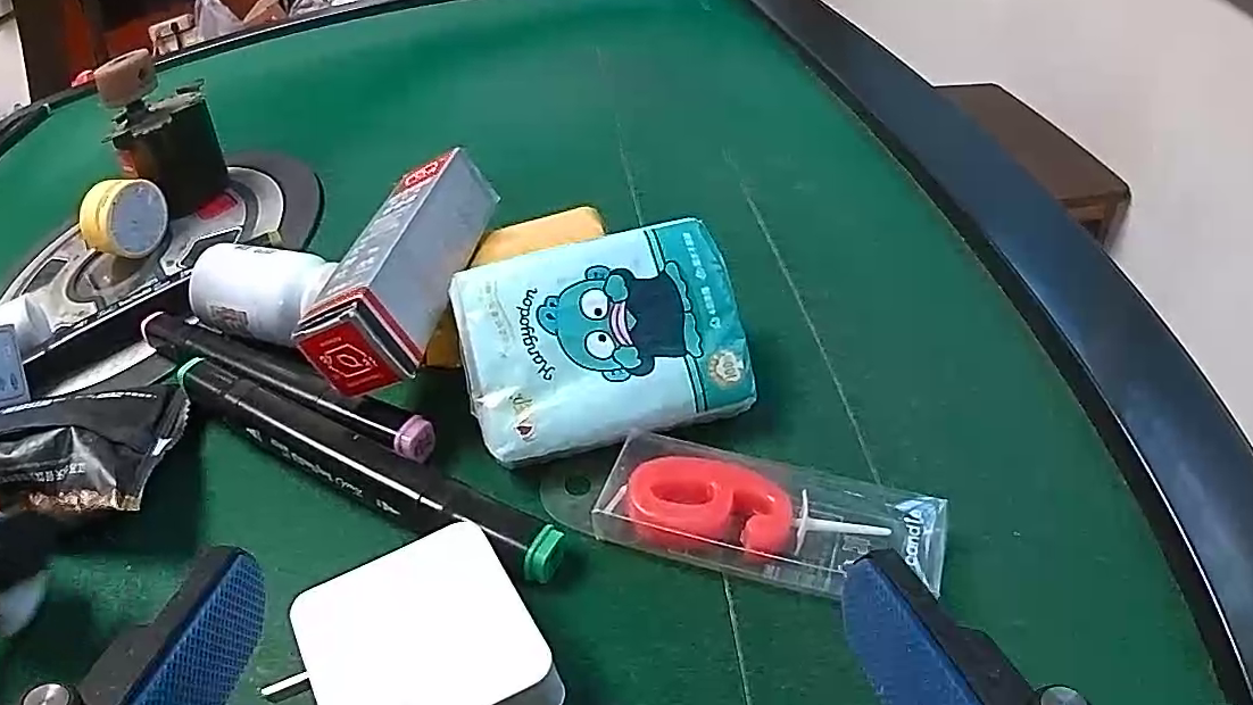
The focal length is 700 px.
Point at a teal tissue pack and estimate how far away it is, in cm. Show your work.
Position in the image: (594, 341)
Edge pixels: (466, 372), (737, 309)
Size in the image = √((737 − 466)² + (372 − 309)²) = 278 px
Actual size ≈ 7.7 cm
Distance = focal length × actual size ÷ size in the image = 700 × 7.7 ÷ 278 = 19.4 cm
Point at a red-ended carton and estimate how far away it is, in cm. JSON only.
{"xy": [366, 331], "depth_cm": 18.4}
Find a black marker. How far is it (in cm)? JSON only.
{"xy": [416, 496], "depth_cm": 17.6}
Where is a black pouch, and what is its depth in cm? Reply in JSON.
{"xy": [68, 455], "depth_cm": 18.3}
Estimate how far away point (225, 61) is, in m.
0.58
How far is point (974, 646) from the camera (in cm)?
7.3
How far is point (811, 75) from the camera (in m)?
0.39
